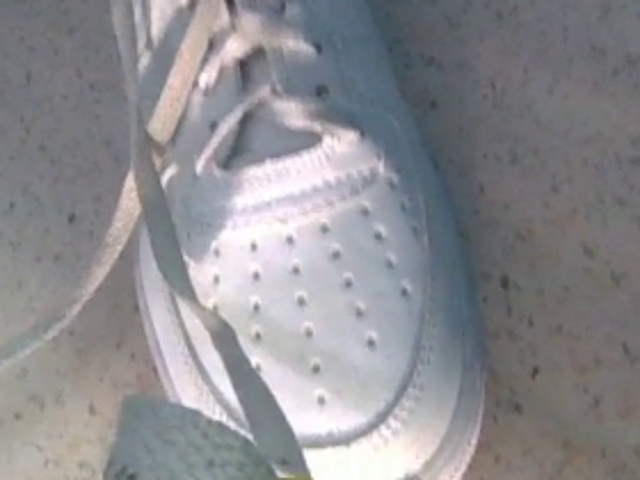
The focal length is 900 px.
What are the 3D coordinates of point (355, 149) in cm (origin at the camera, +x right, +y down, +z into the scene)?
(0.9, -2.3, 22.6)

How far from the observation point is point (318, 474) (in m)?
0.21

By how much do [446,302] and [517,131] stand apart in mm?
96

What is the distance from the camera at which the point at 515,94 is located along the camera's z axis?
1.011ft

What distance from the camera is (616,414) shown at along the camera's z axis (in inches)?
9.82

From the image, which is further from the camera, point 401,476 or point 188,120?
point 188,120

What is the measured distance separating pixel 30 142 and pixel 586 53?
0.21 m

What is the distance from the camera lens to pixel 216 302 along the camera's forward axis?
22.8 cm

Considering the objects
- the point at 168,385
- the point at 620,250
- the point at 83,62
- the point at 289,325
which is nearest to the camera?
the point at 289,325

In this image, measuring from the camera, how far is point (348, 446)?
211mm

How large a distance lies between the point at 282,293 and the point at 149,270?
0.05 meters

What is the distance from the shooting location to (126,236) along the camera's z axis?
30.6 cm

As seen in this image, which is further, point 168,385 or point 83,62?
point 83,62

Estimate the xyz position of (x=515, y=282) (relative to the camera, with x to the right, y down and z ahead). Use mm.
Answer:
(58, 12, 275)

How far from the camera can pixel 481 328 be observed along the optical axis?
0.25m

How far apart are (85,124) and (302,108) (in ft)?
0.49

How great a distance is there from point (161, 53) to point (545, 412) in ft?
0.48

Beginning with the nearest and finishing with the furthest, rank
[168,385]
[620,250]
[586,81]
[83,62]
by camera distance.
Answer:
[168,385] → [620,250] → [586,81] → [83,62]

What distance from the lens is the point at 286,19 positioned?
23.6 cm

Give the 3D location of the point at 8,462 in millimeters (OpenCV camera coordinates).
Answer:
(-99, 70, 281)

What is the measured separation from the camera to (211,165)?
0.23 m

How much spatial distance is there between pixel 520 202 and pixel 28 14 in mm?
233

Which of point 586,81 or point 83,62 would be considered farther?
point 83,62
